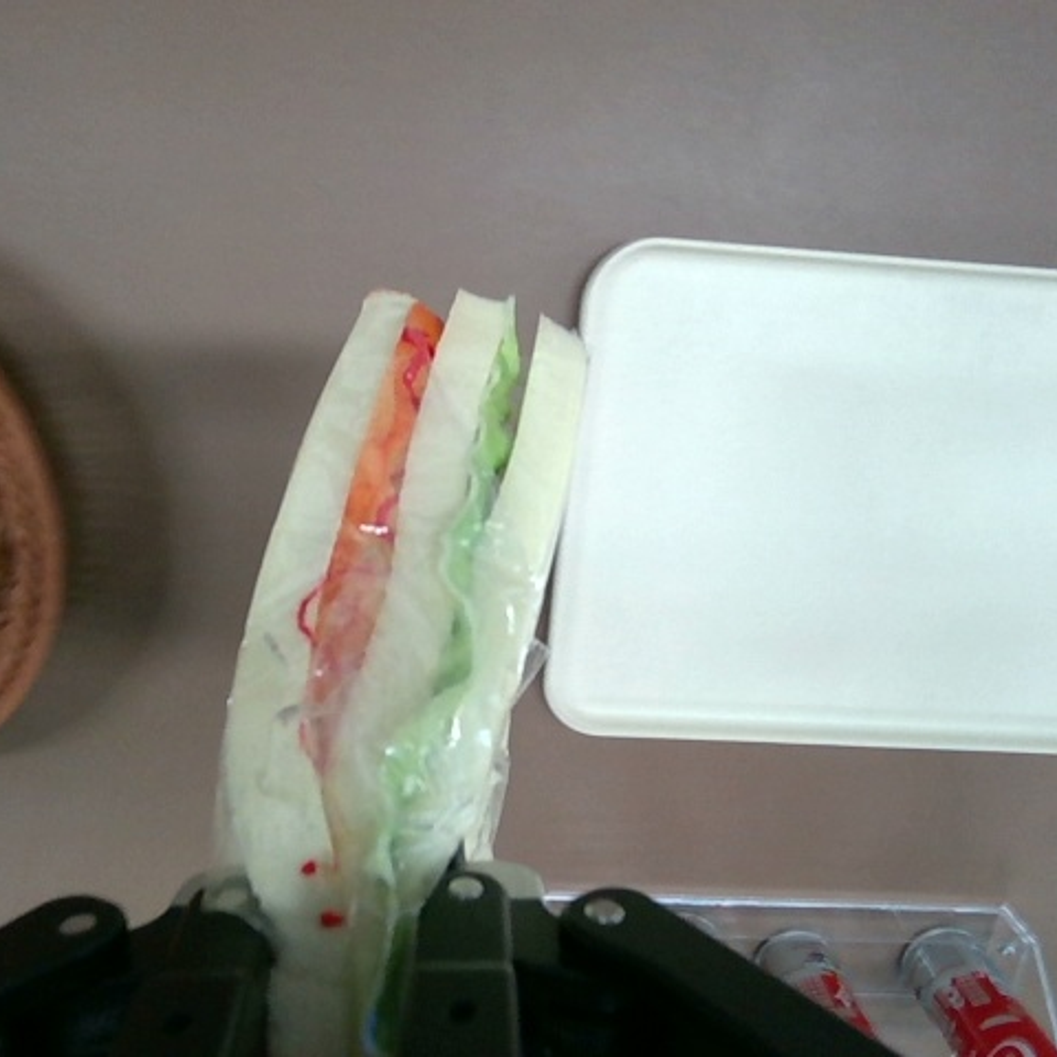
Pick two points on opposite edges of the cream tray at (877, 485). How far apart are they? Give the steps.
Real span ≈ 27.3 cm
Edge pixels: (863, 745), (883, 258)
Span in the image = sqrt((883 - 863)^2 + (745 - 258)^2) = 487 px
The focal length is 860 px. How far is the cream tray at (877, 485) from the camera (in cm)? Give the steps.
Depth = focal length * real span / span in the image = 860 * 27.3 / 487 = 48.2 cm
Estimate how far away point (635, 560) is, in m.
0.46
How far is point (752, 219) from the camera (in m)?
0.41
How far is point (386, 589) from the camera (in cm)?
12.3
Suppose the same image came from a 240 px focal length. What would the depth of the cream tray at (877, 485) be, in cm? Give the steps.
Depth = focal length * real span / span in the image = 240 * 27.3 / 487 = 13.5 cm
